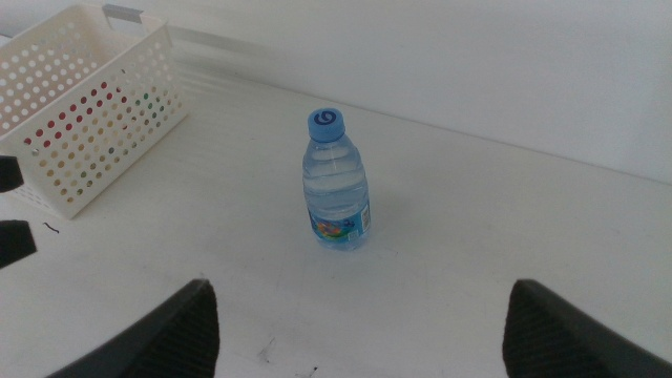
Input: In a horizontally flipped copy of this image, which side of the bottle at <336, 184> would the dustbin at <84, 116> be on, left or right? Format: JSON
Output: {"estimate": "right"}
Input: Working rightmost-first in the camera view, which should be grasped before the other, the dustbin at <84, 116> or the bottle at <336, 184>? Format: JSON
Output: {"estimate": "the bottle"}
